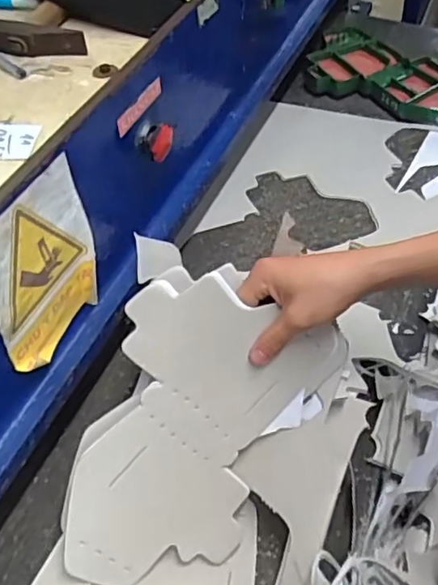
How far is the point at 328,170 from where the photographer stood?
2.854ft

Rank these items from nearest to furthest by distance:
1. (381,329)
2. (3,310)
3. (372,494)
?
(3,310), (372,494), (381,329)

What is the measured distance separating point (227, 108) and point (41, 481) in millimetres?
511

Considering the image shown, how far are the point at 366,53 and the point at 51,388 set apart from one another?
81.3cm

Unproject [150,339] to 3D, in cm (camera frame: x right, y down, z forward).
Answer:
(-5.9, 4.0, 51.1)

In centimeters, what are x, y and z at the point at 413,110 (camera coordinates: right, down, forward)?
(31.8, -29.7, 92.2)

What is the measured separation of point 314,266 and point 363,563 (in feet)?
0.84

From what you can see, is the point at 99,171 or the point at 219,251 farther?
the point at 219,251

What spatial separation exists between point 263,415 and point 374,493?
0.478 feet

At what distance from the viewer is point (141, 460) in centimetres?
53.7

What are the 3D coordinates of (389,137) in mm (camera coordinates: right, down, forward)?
(275, -250, 912)

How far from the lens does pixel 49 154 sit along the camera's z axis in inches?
17.33

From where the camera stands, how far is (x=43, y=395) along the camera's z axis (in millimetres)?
545

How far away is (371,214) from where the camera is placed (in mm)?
821

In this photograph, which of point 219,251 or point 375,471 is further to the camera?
point 219,251

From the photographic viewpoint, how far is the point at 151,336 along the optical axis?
1.672 feet

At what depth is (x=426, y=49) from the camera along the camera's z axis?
1.03 m

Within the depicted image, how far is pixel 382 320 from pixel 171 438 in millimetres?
315

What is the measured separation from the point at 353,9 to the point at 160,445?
1.04 m

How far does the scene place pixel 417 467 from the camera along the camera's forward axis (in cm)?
55.7

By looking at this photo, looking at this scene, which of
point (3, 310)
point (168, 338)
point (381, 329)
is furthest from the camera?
point (381, 329)

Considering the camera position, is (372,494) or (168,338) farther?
(372,494)

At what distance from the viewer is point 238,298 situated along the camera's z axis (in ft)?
1.70
